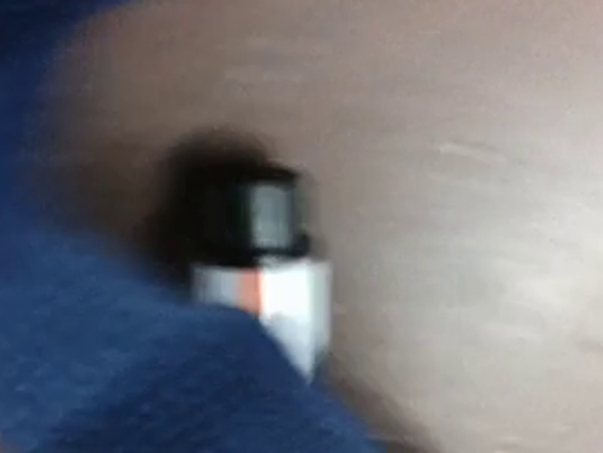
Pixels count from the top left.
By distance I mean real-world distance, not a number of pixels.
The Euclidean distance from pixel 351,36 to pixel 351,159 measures 1.2 cm.
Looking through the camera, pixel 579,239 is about 7.7 cm away.
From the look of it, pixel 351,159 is 7.3 cm from the camera.
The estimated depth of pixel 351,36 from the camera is 7.1 cm.
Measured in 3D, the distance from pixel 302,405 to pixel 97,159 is 3.1 cm.
